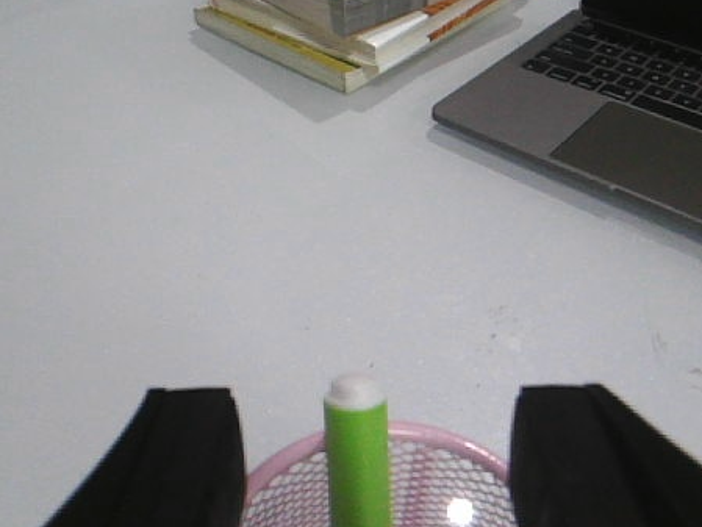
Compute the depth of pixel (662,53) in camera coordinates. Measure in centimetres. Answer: 57 centimetres.
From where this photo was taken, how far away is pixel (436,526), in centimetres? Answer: 22 centimetres.
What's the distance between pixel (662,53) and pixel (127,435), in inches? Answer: 22 inches.
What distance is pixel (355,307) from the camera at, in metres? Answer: 0.38 metres.
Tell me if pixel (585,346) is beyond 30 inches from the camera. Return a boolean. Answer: False
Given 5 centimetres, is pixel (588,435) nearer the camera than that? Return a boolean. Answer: False
